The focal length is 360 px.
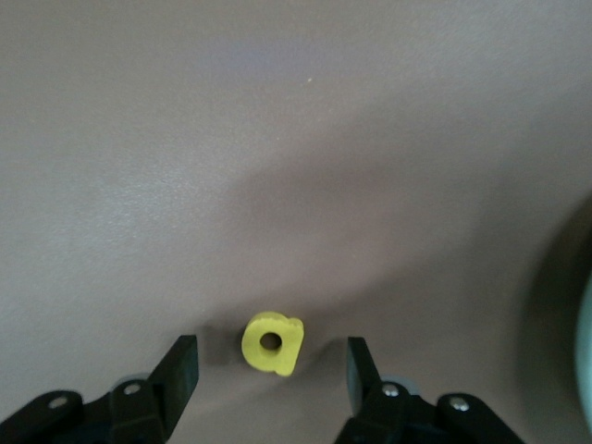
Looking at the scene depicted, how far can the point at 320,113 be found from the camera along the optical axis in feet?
0.495

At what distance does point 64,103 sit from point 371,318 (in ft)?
0.536

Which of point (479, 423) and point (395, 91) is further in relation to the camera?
point (395, 91)

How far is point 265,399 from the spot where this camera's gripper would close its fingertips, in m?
0.022

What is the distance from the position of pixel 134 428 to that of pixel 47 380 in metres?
0.110

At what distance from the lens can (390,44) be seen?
147 mm

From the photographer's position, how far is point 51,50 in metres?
0.150

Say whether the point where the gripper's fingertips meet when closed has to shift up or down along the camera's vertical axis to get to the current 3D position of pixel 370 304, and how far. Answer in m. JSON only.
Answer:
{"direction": "up", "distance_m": 0.024}

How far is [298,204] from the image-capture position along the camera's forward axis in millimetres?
155

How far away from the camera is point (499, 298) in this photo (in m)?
0.157

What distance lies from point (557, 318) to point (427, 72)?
0.122 metres

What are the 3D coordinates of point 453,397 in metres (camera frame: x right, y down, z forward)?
(0.046, 0.052, 0.106)

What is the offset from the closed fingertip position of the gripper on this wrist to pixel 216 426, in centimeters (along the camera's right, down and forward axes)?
(-2.7, 3.6, 0.3)

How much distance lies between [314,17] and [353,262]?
104 millimetres

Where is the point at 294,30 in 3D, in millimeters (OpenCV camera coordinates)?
(-2, -80, 148)

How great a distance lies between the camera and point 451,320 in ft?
0.522

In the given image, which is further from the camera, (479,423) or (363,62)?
(363,62)

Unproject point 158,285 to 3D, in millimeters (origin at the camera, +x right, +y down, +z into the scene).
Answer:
(-63, 28, 160)

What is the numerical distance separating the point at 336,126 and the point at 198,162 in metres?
0.061

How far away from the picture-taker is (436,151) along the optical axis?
0.152 meters

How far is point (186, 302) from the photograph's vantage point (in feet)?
0.527

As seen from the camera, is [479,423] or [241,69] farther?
[241,69]

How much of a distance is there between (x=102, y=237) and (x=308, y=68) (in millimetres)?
116

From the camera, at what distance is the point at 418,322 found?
0.523 ft

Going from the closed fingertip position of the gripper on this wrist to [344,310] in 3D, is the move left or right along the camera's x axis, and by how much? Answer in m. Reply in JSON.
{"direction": "right", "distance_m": 0.031}
